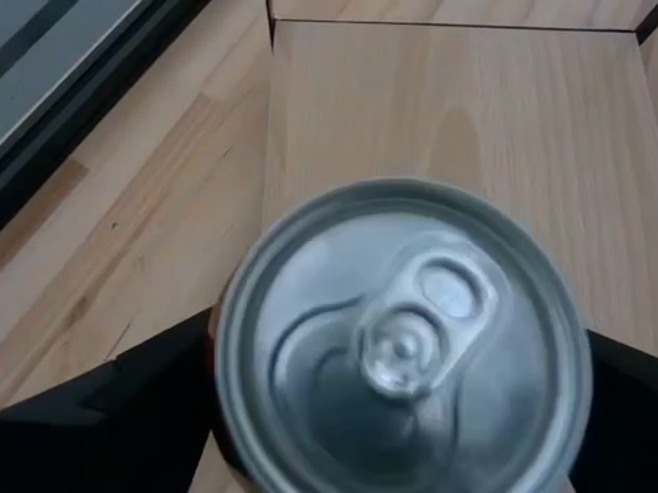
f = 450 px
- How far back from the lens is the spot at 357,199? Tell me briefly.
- 8 cm from the camera.
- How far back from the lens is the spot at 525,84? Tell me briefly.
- 23 cm from the camera.
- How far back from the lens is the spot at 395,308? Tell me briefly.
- 7 cm from the camera.
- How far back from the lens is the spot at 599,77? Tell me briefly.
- 23 cm from the camera.
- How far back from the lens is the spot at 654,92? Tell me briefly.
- 28 cm from the camera.
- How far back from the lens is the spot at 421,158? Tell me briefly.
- 22 cm from the camera.
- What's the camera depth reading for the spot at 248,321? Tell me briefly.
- Looks like 7 cm.
